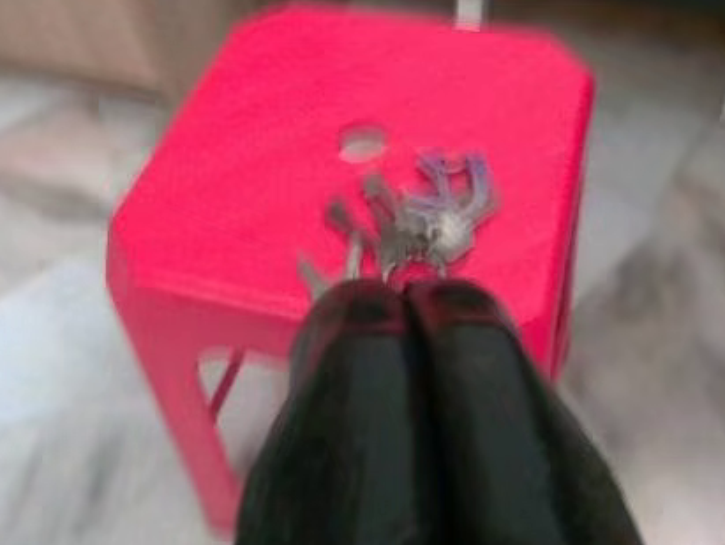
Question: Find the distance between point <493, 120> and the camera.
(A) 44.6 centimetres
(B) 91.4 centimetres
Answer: (A) 44.6 centimetres

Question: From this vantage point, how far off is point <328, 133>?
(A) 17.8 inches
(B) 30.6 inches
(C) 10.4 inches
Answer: (A) 17.8 inches

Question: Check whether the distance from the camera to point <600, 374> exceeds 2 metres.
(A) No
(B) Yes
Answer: (A) No

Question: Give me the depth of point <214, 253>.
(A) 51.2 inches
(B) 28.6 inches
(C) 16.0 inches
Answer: (C) 16.0 inches

